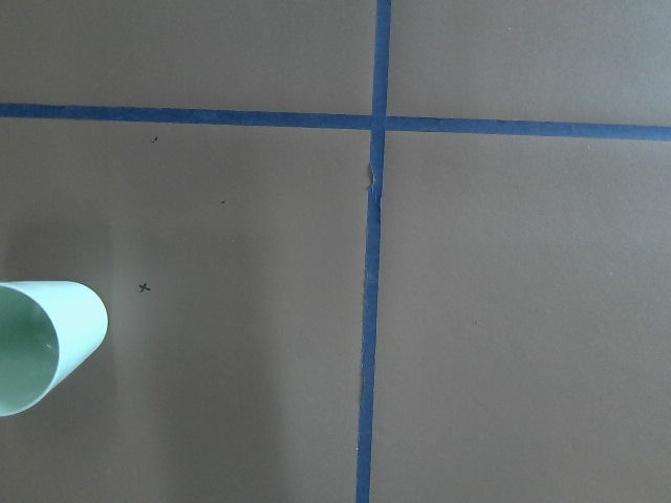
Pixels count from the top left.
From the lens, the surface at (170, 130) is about 34.3 cm away.
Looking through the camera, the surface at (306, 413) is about 36.0 cm away.
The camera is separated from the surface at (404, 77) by 34.4 cm.
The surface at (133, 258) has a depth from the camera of 34.9 cm.
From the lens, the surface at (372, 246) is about 35.2 cm away.
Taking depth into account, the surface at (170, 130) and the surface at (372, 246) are 16.6 cm apart.
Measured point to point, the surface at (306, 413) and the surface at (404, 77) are 25.4 cm apart.
